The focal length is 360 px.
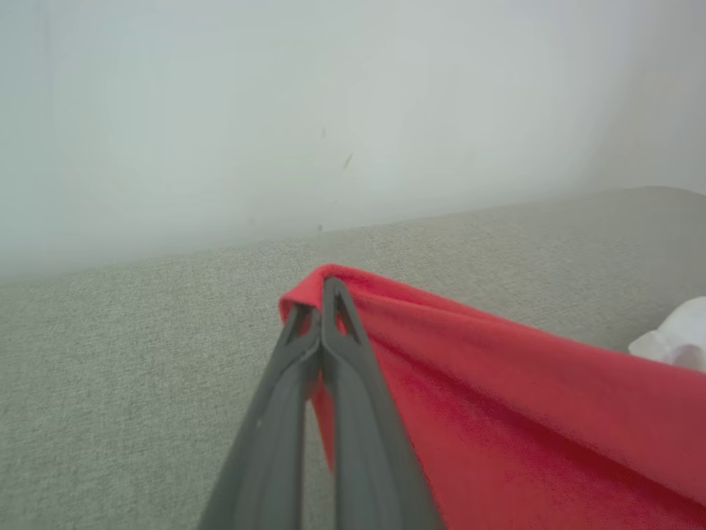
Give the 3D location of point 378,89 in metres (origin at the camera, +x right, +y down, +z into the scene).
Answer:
(0.027, -0.190, 0.394)

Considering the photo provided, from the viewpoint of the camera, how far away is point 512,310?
0.236m

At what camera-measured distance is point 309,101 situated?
37.1 cm

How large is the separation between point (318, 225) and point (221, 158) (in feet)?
0.489

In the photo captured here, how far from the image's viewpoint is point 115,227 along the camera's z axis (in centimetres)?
35.8

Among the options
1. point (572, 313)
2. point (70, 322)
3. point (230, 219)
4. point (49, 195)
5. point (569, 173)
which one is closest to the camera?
point (70, 322)

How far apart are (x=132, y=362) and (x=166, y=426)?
44 mm

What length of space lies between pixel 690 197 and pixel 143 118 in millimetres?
639

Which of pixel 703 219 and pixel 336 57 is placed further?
pixel 703 219

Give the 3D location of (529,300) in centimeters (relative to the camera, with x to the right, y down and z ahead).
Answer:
(11.9, 2.4, 24.8)

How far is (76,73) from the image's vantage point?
10.77 inches

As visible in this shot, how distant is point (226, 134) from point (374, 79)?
0.550 ft

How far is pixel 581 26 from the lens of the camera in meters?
0.449

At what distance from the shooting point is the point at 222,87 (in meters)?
0.329

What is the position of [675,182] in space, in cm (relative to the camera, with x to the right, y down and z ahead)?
(63.6, -16.3, 73.9)

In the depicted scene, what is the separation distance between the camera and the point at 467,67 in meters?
0.422

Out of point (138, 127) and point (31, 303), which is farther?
point (138, 127)

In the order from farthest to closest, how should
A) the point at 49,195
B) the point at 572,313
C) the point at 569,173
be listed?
the point at 569,173
the point at 49,195
the point at 572,313

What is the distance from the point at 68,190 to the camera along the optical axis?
0.318 meters

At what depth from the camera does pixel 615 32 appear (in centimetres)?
47.3

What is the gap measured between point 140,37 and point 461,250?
32.0 centimetres

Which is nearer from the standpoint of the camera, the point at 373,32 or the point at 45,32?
the point at 45,32

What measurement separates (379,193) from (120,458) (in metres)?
0.407
